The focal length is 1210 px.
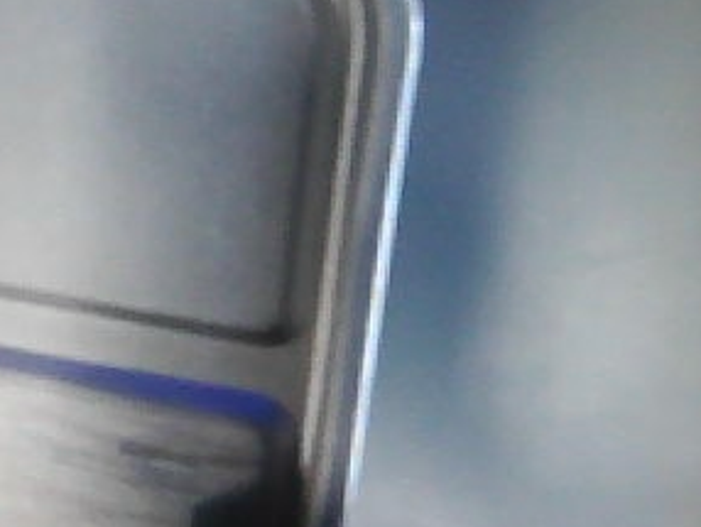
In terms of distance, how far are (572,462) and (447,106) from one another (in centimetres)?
8.5

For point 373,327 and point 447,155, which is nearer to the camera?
point 373,327

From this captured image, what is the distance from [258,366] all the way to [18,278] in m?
0.031

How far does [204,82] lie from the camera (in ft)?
0.425

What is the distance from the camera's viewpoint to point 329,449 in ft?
0.380

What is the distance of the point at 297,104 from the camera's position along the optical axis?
12.9 cm

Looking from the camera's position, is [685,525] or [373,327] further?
[685,525]

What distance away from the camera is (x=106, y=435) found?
135 millimetres

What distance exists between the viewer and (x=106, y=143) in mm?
135

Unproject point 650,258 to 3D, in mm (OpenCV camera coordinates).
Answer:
(69, -1, 285)

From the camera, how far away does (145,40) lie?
13.0 centimetres

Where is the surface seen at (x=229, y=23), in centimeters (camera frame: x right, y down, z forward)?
(-1.3, -2.5, 12.8)

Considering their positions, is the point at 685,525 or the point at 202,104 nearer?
the point at 202,104

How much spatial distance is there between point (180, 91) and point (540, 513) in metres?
0.173

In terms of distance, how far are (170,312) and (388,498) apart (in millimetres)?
150

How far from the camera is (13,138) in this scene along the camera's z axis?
13.7 cm

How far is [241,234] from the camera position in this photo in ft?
0.432

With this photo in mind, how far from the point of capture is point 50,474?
0.137 meters

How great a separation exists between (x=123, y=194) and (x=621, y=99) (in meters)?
0.181

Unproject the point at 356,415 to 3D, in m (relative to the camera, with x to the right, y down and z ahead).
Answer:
(0.001, 0.015, 0.118)
